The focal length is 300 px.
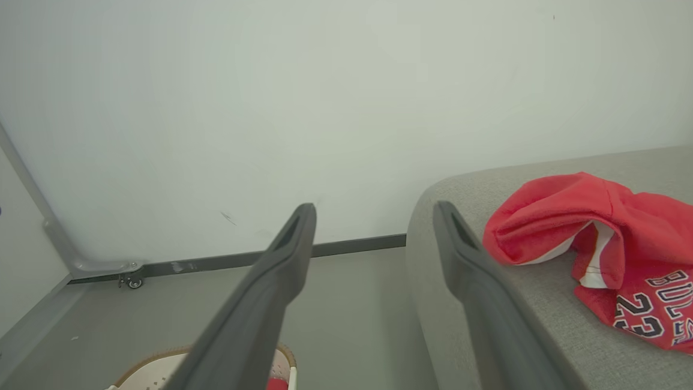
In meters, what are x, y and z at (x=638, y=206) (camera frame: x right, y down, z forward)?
(0.274, 0.009, 0.258)

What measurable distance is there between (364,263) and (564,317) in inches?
26.79

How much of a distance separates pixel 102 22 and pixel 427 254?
33.03 inches

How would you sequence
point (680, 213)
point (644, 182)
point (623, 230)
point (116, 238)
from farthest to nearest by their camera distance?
point (116, 238), point (644, 182), point (680, 213), point (623, 230)

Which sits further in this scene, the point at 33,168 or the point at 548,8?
the point at 33,168

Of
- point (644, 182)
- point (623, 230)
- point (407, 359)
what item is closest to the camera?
point (623, 230)

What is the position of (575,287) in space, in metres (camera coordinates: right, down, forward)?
(0.219, 0.088, 0.262)

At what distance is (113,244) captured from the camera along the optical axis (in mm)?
917

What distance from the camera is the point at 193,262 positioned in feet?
3.126

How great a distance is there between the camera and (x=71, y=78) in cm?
72.9

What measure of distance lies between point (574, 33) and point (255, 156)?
0.805m

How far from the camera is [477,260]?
7.8 centimetres

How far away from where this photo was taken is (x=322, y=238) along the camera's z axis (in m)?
0.921

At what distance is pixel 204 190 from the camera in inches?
33.47

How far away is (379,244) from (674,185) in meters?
0.682

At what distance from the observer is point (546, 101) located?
0.727m

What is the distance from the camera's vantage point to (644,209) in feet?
0.840

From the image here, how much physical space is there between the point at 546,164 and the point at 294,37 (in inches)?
22.52

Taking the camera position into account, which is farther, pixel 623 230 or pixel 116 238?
pixel 116 238

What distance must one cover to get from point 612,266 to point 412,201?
2.133ft

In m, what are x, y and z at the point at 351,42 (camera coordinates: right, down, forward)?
(0.014, -0.333, 0.687)

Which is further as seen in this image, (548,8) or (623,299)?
(548,8)

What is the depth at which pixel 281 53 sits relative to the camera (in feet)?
2.301
